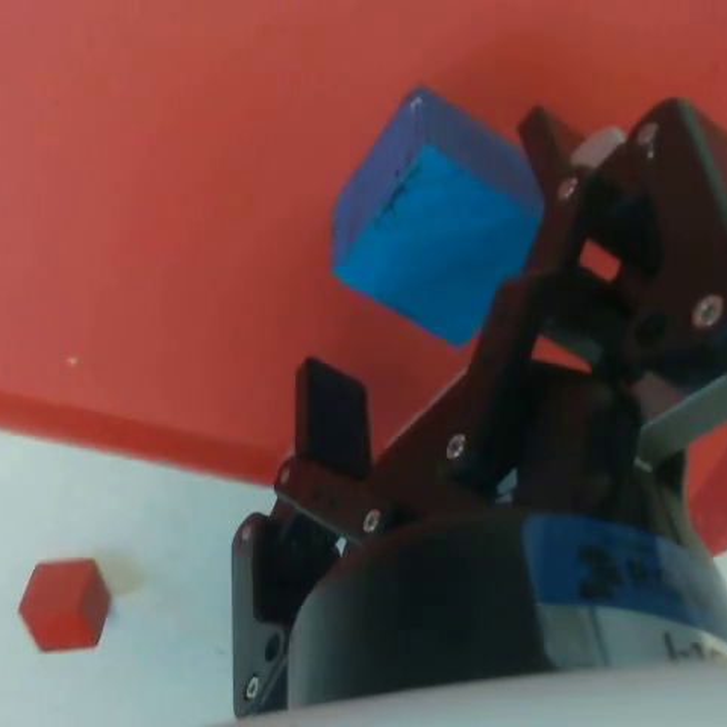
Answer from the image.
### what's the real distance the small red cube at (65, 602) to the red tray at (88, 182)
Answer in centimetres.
19.7 cm

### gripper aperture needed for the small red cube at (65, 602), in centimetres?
4.2 cm

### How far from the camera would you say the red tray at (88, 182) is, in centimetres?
31.3 cm

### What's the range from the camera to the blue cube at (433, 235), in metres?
0.242 m

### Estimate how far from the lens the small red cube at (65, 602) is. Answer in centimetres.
41.4 cm

